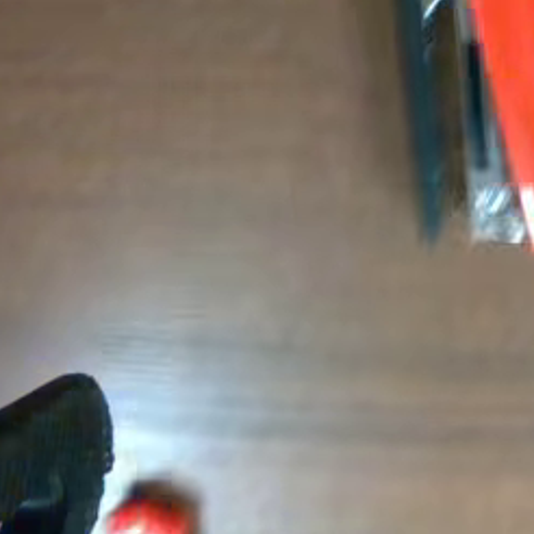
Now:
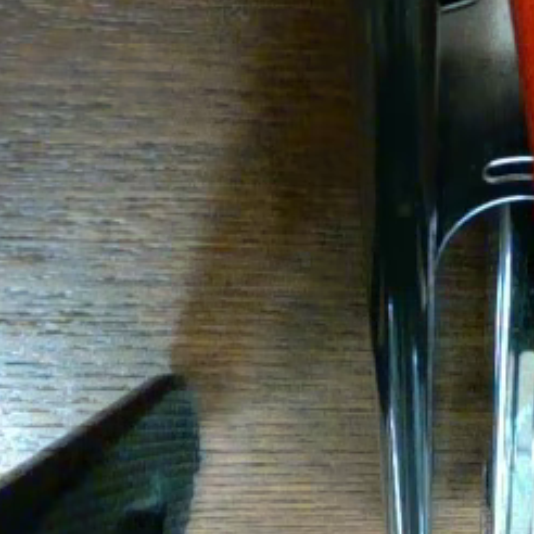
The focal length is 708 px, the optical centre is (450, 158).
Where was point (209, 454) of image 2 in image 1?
[347, 164]
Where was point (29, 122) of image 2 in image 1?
out of view
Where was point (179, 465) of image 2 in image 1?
on the gripper
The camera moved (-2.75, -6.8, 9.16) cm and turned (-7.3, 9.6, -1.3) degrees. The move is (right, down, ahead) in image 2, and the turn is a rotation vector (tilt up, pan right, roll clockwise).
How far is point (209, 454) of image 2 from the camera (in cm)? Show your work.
Match in image 1: (347, 164)
Lens distortion: small
Corrected for the turn = (347, 164) rotated by (7.3, -9.6, 1.3) degrees = (221, 68)
Disparity in y = 68 - 454 = -386 px
Pixels from centre = 68 - 158 = -90 px
Depth = (focal length * move down - pixels from centre * move ahead) / disparity = (708 * (-6.8) - (-90) * 9.16) / (-386) = (-4814.4 - (-824.4)) / (-386) = -3990 / (-386) = 10.3 cm
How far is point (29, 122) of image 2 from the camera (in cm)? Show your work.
Match in image 1: out of view, so can't triangulate
Estimated depth ≈ 8.2 cm
